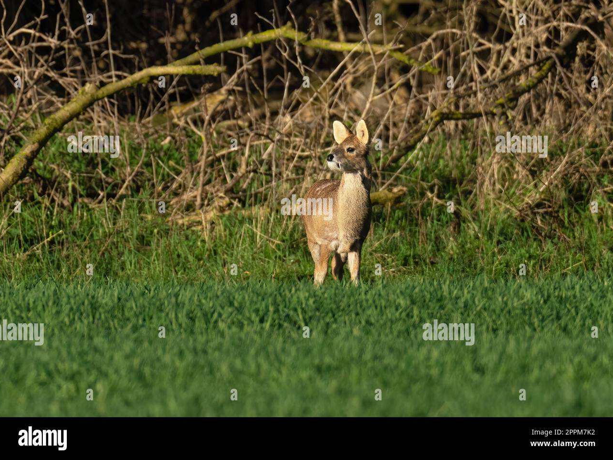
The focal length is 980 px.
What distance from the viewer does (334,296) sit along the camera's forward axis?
8445mm

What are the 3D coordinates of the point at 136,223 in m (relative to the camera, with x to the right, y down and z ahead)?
(-1.99, -0.08, 11.44)

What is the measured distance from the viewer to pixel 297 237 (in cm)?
1115

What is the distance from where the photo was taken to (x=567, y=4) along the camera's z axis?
505 inches

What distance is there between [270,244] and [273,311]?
2.76 meters

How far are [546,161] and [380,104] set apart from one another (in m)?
3.42

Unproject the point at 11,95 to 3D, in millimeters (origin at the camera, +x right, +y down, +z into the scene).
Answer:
(-4122, -1879, 13665)

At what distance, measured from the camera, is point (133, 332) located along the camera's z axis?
25.1 ft

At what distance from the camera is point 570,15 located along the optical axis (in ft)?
42.1

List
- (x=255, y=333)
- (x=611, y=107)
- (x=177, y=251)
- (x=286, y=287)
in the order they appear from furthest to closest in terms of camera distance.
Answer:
(x=611, y=107)
(x=177, y=251)
(x=286, y=287)
(x=255, y=333)

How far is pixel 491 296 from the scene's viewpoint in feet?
28.4

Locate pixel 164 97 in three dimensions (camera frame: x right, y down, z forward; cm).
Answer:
(-185, -172, 1273)

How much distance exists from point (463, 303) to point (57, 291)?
364cm

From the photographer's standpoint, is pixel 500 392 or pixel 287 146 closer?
pixel 500 392

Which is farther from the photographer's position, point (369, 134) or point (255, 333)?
point (369, 134)

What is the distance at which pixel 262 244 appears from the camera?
10906 mm

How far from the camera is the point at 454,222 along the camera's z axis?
457 inches

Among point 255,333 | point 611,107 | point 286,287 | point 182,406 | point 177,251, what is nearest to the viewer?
point 182,406

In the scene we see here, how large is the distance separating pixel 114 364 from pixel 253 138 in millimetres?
7045

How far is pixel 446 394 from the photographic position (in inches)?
226

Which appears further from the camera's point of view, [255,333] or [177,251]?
[177,251]

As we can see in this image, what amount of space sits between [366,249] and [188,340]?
3.97 meters

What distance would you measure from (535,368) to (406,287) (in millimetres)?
2842
